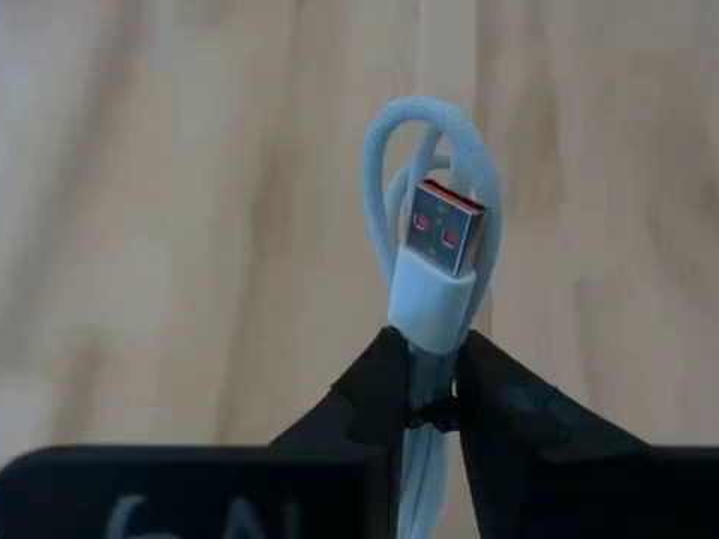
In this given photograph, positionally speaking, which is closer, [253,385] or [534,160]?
[253,385]

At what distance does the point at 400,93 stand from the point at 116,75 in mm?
199

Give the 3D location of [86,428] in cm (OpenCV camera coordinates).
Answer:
(-14.0, 8.2, 25.6)

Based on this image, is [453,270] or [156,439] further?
[156,439]

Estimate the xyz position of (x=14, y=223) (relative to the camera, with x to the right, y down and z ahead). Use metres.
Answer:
(-0.209, -0.028, 0.306)

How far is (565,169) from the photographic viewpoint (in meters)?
0.291

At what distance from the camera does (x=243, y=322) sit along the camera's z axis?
271 mm

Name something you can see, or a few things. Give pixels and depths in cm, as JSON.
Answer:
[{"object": "white plug housing", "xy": [432, 300], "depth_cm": 8.9}]

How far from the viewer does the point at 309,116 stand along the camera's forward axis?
320 mm

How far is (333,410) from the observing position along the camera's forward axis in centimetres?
6.8

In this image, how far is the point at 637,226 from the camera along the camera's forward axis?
0.897ft

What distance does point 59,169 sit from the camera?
319mm

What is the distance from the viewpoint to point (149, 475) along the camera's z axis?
34 mm

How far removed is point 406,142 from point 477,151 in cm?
22.1

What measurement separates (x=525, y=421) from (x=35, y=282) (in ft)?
1.007

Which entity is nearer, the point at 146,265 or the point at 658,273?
the point at 658,273

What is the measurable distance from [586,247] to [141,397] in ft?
0.845

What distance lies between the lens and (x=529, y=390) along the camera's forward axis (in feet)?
0.242
